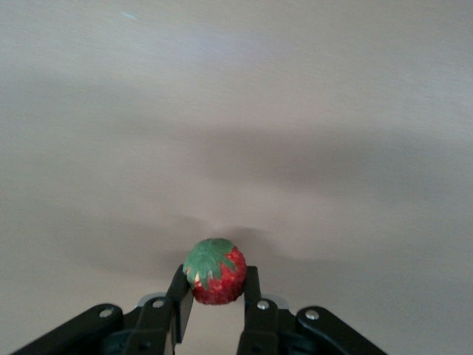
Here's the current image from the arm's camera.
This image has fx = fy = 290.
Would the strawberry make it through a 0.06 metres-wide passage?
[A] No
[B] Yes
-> [B] Yes
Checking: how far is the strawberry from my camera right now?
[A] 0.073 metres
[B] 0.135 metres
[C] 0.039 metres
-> [B] 0.135 metres
